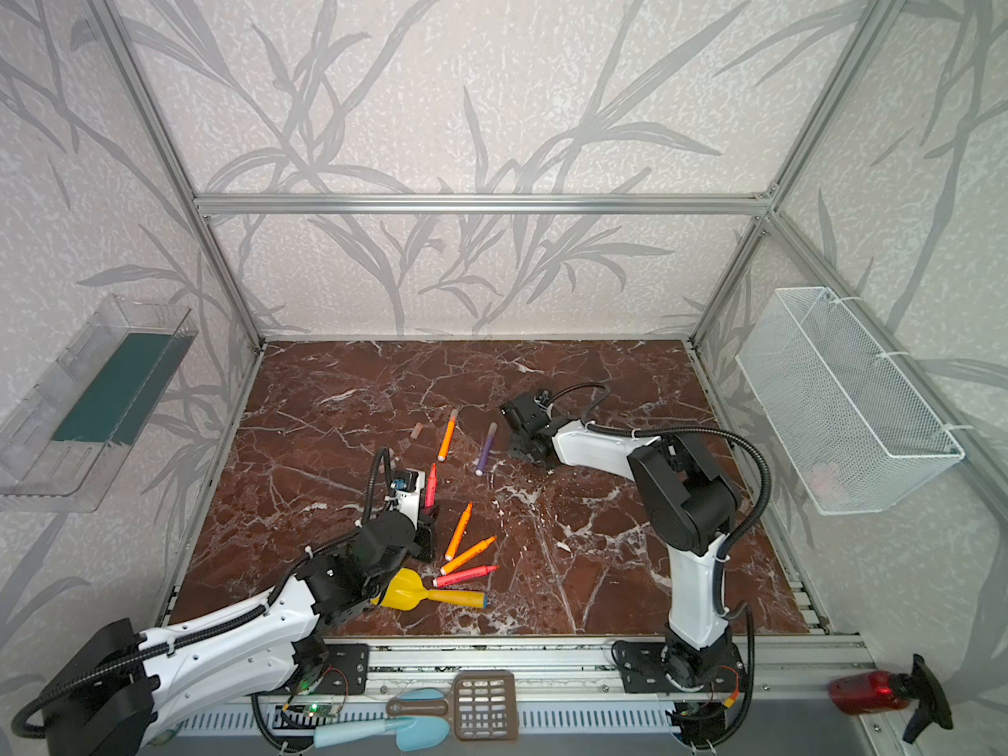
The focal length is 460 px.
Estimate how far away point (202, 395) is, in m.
1.037
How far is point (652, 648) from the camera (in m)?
0.766
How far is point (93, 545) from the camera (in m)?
0.733
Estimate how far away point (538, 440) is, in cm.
76.0
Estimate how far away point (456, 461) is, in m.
1.005
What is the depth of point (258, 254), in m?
1.075
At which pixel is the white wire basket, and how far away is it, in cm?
(844, 448), 78.5 cm
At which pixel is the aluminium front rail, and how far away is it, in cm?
(827, 689), 73.9 cm
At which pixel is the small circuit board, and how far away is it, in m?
(318, 708), 0.718 m
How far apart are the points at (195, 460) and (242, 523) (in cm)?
20.4
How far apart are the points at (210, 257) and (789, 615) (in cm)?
134.3
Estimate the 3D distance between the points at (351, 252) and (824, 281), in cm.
93.8
